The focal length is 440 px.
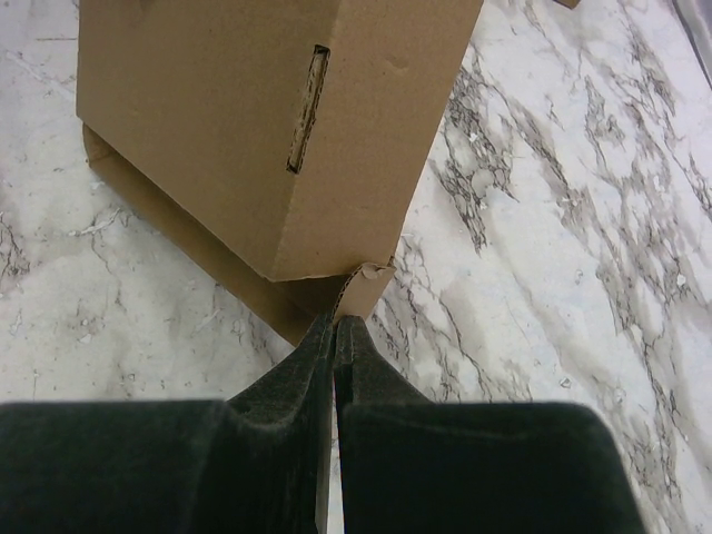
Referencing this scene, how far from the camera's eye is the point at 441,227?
29.4cm

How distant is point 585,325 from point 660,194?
0.157 metres

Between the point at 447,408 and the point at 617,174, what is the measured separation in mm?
399

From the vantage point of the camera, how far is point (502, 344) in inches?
11.09

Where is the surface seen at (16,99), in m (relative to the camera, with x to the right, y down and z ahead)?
(-0.187, -0.093, 0.236)

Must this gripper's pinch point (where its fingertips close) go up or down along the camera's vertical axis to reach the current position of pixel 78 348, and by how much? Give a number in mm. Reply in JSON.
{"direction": "down", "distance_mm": 21}

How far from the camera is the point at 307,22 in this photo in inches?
4.33

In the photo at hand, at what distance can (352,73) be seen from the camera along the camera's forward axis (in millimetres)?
111

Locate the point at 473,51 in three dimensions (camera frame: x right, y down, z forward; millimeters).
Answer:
(93, -176, 352)

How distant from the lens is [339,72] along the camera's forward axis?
0.360 ft

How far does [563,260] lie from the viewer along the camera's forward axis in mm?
317

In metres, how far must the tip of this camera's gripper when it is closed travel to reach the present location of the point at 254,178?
0.055

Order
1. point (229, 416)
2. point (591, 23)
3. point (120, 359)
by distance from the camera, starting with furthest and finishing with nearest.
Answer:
point (591, 23), point (120, 359), point (229, 416)

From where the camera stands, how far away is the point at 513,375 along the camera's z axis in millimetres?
278

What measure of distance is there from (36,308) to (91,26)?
0.133 m

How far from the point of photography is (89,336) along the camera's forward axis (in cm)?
21.4

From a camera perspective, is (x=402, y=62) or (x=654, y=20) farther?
(x=654, y=20)

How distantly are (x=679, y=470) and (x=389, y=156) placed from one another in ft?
1.038

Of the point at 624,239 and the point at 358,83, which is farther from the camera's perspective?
the point at 624,239

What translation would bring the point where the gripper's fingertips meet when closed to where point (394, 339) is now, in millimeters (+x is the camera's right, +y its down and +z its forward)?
(28, 24, 112)

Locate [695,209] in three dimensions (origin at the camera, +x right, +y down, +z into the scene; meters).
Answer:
(0.296, -0.052, 0.379)

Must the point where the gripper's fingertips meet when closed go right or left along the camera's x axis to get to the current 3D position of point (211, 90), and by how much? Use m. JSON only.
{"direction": "left", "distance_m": 0.039}

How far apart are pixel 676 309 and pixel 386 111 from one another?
0.332 meters

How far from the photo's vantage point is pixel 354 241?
0.139 metres

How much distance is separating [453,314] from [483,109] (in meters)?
0.167

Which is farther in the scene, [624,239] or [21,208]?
[624,239]

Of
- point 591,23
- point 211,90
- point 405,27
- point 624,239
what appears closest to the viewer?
point 405,27
